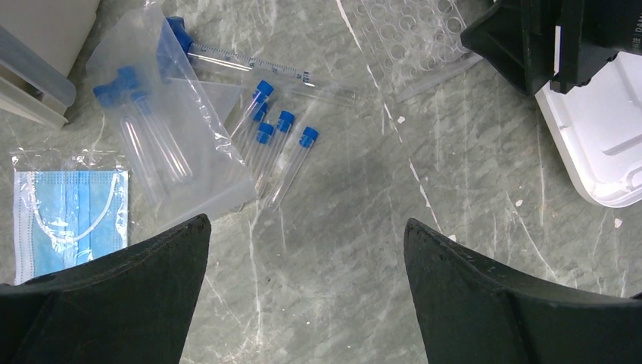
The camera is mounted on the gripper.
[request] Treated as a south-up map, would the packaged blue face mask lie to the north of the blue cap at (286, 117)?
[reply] yes
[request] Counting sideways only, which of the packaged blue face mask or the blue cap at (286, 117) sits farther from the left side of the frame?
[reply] the blue cap
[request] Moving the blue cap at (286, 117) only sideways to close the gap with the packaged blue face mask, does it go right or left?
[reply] left
